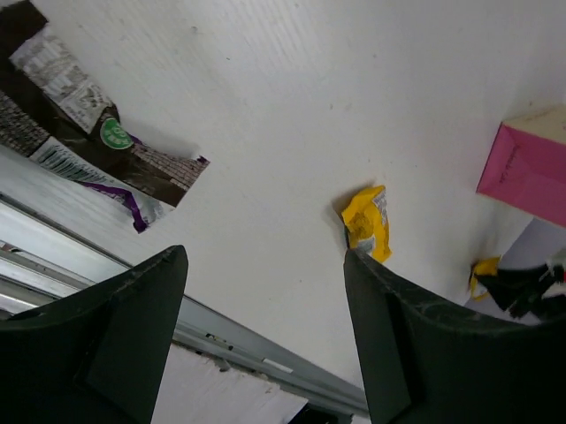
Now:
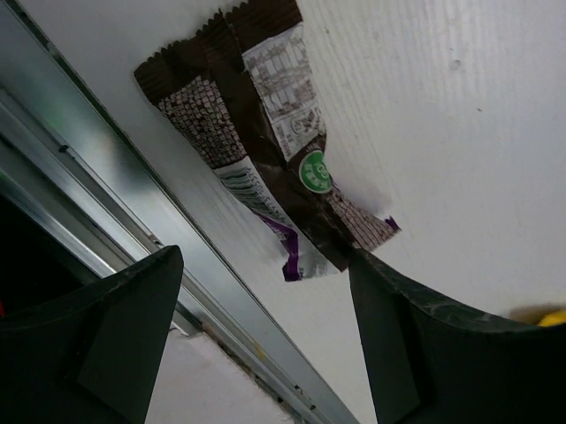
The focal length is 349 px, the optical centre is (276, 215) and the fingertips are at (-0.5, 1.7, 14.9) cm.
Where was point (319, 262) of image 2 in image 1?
[155, 205]
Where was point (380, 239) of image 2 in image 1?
[193, 172]
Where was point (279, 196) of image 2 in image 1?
[94, 161]
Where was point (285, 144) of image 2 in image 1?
[79, 119]
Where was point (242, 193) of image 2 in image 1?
[62, 169]
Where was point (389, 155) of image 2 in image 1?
[177, 109]
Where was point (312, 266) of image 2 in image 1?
[151, 211]
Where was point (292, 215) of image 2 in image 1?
[110, 171]
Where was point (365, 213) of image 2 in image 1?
[172, 155]
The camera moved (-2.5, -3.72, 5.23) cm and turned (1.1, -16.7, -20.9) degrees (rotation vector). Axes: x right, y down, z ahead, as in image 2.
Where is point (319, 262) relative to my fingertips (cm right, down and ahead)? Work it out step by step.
In image 1: (155, 205)
Lens distortion: small
Corrected for the turn = (155, 205) rotated by (-1.1, 16.7, 20.9) degrees = (269, 190)
Parallax in y = 190 - 262 = -72 px
Pixels from centre = 190 - 215 = -25 px
Depth = (focal length * move down - pixels from centre * move ahead) / parallax = (349 * (-3.72) - (-25) * 5.23) / (-72) = (-1298.28 - (-130.75)) / (-72) = -1167.53 / (-72) = 16.2 cm
Right of the camera = (x - centre x) * depth / focal length = (319 - 276) * 16.2 / 349 = 2.0 cm
Down from the camera = (y - centre y) * depth / focal length = (262 - 215) * 16.2 / 349 = 2.2 cm
Offset = (right, down, depth) - fingertips = (2.0, 2.2, 16.2) - (-0.5, 1.7, 14.9) = (2.5, 0.5, 1.3) cm
Would the fingertips close on that exact spot? maybe
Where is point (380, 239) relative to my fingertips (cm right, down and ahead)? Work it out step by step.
In image 1: (193, 172)
Lens distortion: small
Corrected for the turn = (193, 172) rotated by (-1.1, 16.7, 20.9) degrees = (313, 171)
Parallax in y = 171 - 239 = -68 px
Pixels from centre = 171 - 215 = -44 px
Depth = (focal length * move down - pixels from centre * move ahead) / parallax = (349 * (-3.72) - (-44) * 5.23) / (-68) = (-1298.28 - (-230.12)) / (-68) = -1068.16 / (-68) = 15.7 cm
Right of the camera = (x - centre x) * depth / focal length = (380 - 276) * 15.7 / 349 = 4.7 cm
Down from the camera = (y - centre y) * depth / focal length = (239 - 215) * 15.7 / 349 = 1.1 cm
Offset = (right, down, depth) - fingertips = (4.7, 1.1, 15.7) - (-0.5, 1.7, 14.9) = (5.2, -0.6, 0.8) cm
Would the fingertips close on that exact spot? no
